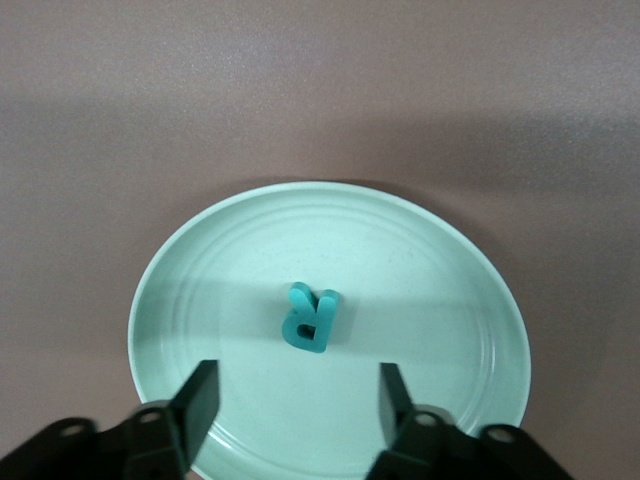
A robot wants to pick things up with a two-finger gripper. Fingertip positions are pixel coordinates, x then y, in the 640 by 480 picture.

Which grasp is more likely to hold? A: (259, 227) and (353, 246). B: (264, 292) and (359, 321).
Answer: B

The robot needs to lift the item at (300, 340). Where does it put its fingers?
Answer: [[266, 306], [353, 326]]

